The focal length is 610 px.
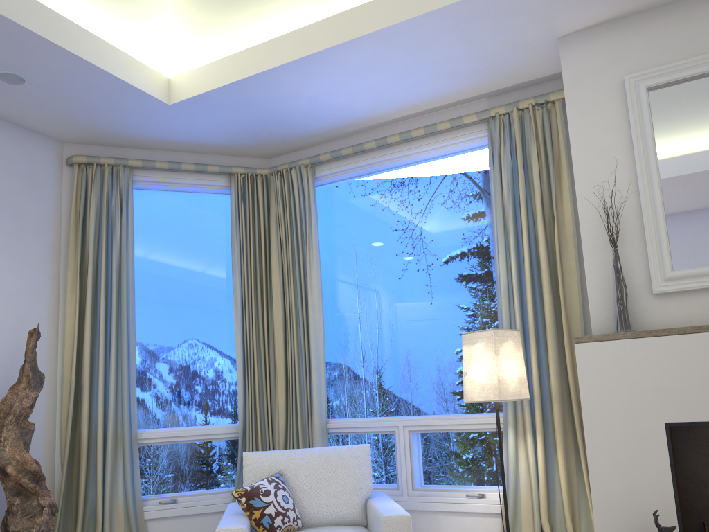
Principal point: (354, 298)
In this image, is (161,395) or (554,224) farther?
(161,395)

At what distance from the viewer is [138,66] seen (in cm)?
305

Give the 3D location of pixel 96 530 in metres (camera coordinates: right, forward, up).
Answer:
(-1.35, 3.20, -1.21)

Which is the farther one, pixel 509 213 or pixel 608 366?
pixel 509 213

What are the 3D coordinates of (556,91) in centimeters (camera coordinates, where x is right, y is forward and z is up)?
(101, 307, 104)

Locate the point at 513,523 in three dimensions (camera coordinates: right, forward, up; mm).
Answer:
(757, 2921, -1068)

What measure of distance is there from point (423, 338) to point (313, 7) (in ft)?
5.82

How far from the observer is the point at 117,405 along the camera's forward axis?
3407 millimetres

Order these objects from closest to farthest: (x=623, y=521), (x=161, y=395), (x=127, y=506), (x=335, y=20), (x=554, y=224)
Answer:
1. (x=623, y=521)
2. (x=335, y=20)
3. (x=554, y=224)
4. (x=127, y=506)
5. (x=161, y=395)

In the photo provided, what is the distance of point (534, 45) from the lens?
284 centimetres

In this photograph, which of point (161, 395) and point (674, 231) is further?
point (161, 395)

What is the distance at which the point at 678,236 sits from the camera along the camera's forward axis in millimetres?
2449

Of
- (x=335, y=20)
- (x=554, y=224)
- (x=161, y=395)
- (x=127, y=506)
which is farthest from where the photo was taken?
(x=161, y=395)

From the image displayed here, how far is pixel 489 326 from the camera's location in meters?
3.25

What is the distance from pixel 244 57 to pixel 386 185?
1.10 metres

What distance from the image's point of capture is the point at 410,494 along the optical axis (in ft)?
10.7

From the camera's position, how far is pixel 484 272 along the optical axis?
330 cm

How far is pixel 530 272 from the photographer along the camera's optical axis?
3.01 meters

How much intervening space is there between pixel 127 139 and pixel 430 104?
1769 mm

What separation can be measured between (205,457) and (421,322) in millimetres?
1473

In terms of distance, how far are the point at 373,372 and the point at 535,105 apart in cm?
168

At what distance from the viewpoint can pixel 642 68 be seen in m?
2.60

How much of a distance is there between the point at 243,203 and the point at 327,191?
1.73ft
